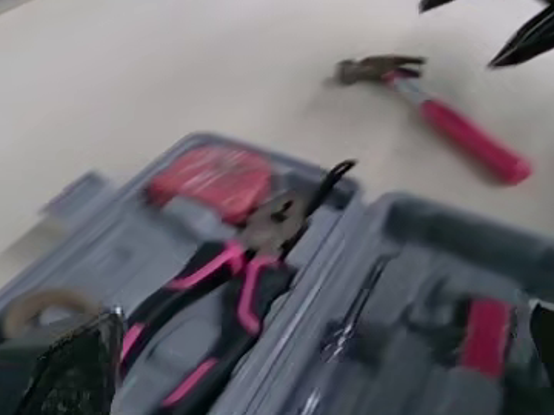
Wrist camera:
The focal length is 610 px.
the depth at the case at <287, 343> (mm)? Number only.
260
From the camera, how far is the spot at pixel <288, 131> (mm)? Number only.
429
Is it more than 800 millimetres from the camera to the spot at pixel <407, 74>? Reply YES or NO.
NO.
What is the depth value of the spot at pixel <382, 71> (mm)? Number only.
489
How far apart, point to point, are the case at <287, 343> and the spot at pixel <131, 289> (mm)? Number only.
78
Depth of the spot at pixel <131, 289> from the viewer (mm)? Number only.
279
Assess if the spot at pixel <396, 372> is at a larger distance from the camera than the spot at pixel <162, 222>. Reply YES or NO.
NO.
Under 200 millimetres from the camera, the spot at pixel <186, 234>? Reply YES or NO.
NO.
